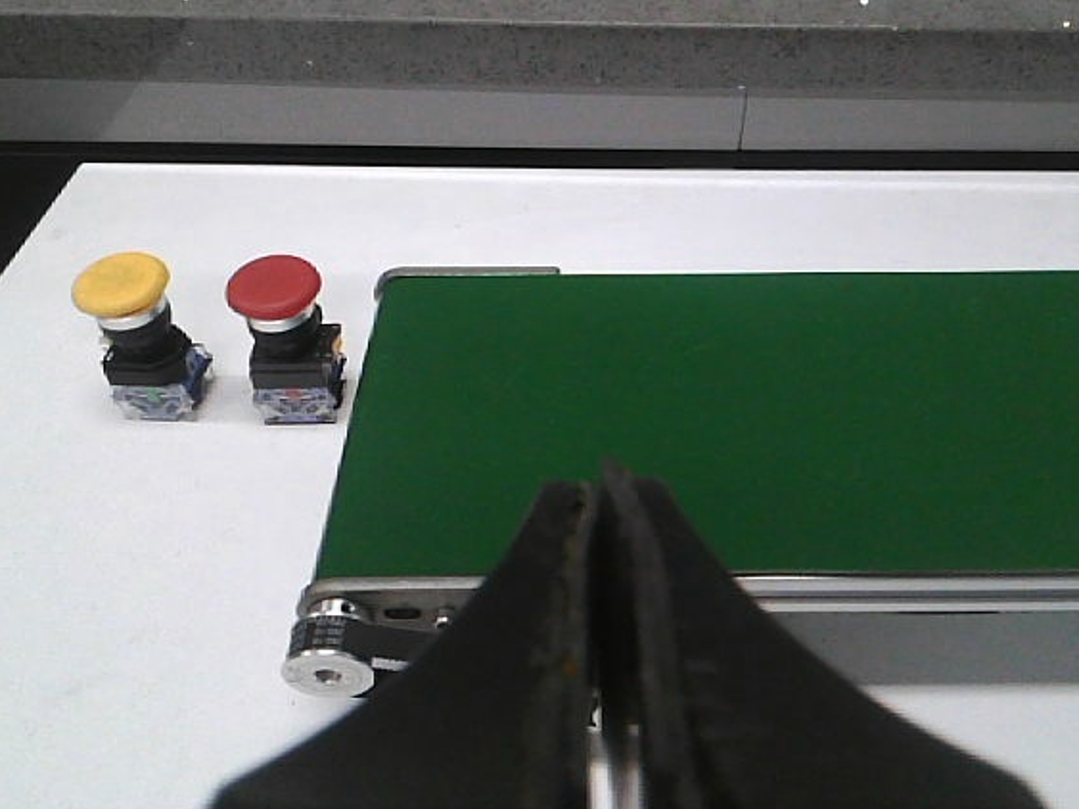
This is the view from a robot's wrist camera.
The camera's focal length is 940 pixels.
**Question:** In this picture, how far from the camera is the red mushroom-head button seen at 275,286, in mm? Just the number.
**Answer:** 395

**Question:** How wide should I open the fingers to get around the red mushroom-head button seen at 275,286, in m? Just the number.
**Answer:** 0.038

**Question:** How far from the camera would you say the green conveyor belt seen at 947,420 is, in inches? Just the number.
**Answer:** 13.7

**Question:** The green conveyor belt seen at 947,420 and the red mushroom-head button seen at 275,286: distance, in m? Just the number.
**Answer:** 0.273

